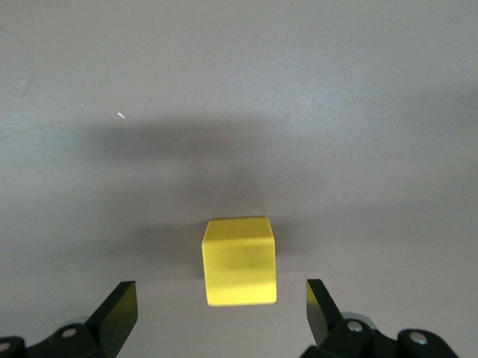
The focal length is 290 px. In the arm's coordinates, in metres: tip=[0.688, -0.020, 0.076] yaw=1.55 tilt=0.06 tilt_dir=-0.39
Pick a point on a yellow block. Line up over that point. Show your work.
Yellow block: pixel (239, 261)
Spot straight below the gripper: (225, 258)
Error right in the image ≈ 0.009 m
Error up in the image ≈ -0.002 m
Image right, in the arm's axes = (cos(yaw), sin(yaw)) = (cos(1.55), sin(1.55)) = (0.021, 1.000)
Image up, in the arm's axes = (-sin(yaw), cos(yaw)) = (-1.000, 0.021)
Move = error right × image right + error up × image up = 0.009 × (0.021, 1.000) + (-0.002) × (-1.000, 0.021) = (0.002, 0.009) m
Goal = tip + move = (0.688, -0.020) + (0.002, 0.009) = (0.690, -0.011) m
Distance to move = √(0.002² + 0.009²) = 0.009 m
Already lined up (within 0.02 m)? 0.009 < 0.02, so yes
